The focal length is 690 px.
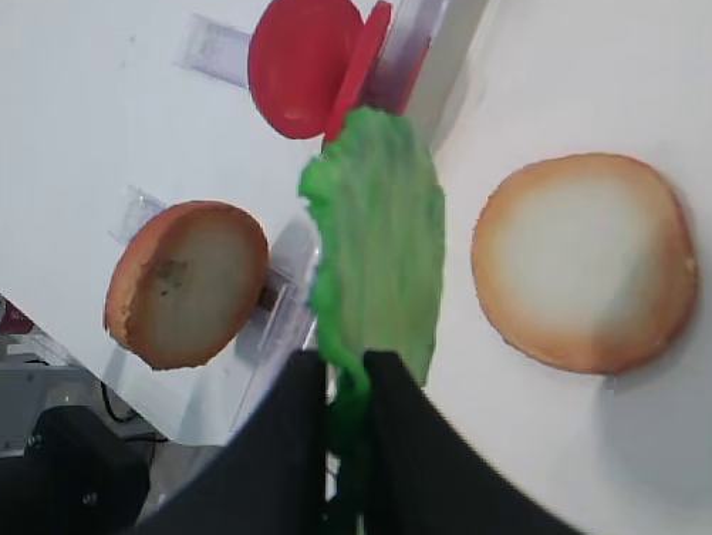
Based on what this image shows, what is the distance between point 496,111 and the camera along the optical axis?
34.9cm

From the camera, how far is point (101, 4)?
52.4cm

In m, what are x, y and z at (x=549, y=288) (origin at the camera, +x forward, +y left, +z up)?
(0.299, -0.083, -0.009)

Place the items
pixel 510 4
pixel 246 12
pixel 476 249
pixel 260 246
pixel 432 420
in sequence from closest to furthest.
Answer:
pixel 432 420
pixel 476 249
pixel 510 4
pixel 260 246
pixel 246 12

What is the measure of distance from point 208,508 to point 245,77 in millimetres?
398

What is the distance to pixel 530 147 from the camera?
0.337 metres

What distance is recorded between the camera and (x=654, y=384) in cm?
29.4

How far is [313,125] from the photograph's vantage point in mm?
348

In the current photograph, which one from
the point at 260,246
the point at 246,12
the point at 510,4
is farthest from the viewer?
the point at 246,12

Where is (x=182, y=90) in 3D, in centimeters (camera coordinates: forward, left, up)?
(46.6, 11.7, 12.0)

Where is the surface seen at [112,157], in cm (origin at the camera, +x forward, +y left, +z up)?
(49.5, 17.4, 7.9)

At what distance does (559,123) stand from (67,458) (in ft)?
1.194

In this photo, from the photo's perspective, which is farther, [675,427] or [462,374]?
[462,374]

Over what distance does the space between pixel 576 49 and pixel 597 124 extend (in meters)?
0.040

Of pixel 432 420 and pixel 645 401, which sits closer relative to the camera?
pixel 432 420

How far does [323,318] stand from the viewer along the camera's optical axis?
0.115 m

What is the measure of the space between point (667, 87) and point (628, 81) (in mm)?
17

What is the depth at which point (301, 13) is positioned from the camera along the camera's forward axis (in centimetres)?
33.5

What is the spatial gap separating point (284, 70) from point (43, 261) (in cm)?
29.0

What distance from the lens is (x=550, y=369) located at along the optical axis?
31.7 cm

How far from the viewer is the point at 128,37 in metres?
0.502

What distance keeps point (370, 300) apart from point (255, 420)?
0.139 feet

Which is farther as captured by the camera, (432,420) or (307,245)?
(307,245)
